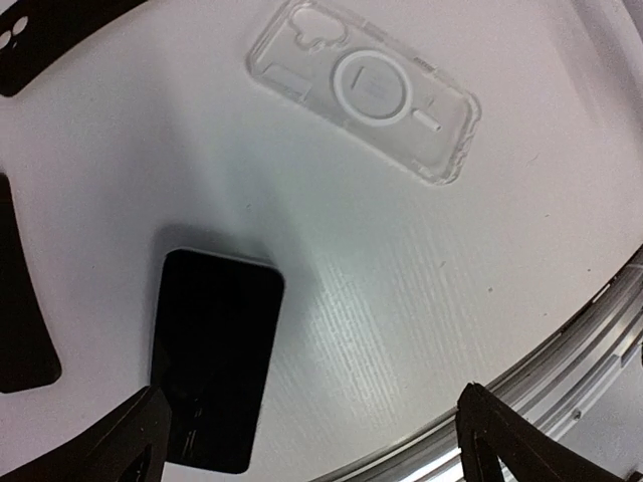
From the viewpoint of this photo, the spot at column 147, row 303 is 18.5 cm away.
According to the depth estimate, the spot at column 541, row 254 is 23.4 cm from the camera.
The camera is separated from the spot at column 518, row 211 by 22.9 cm.
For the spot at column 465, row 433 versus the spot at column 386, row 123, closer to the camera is the spot at column 465, row 433.
